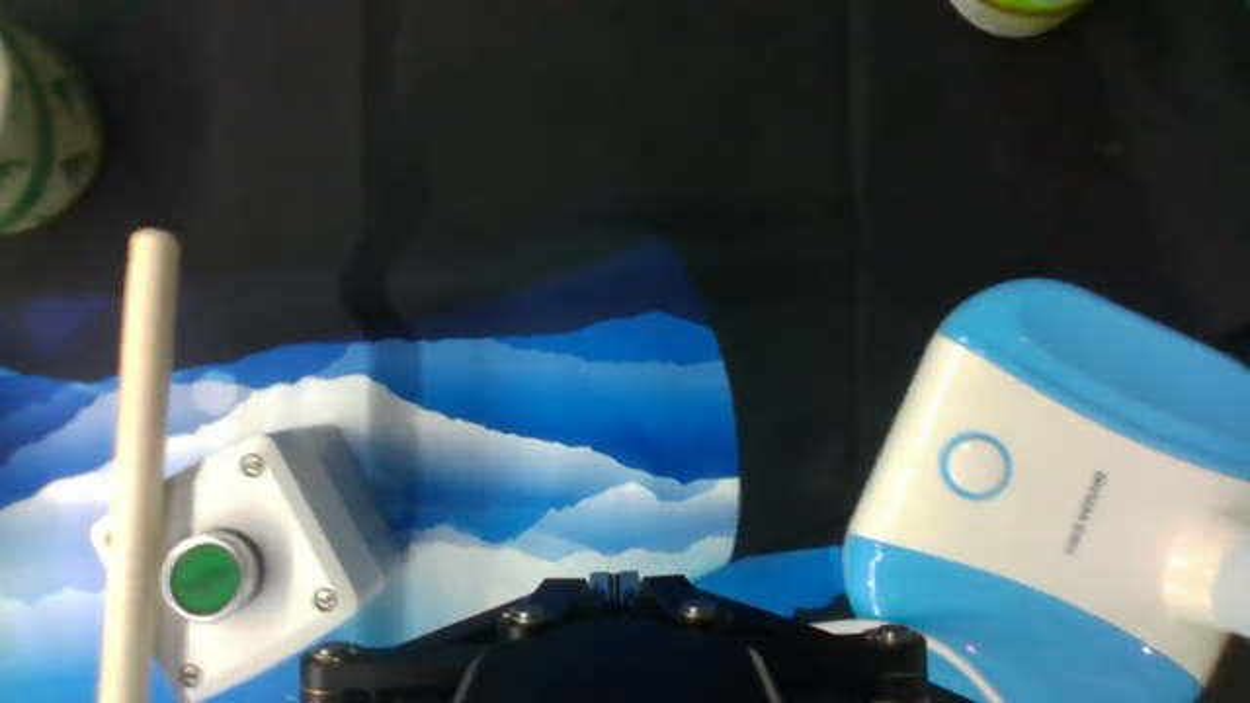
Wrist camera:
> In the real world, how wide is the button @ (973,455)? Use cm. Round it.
approximately 2 cm
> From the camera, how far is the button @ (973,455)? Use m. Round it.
approximately 0.30 m
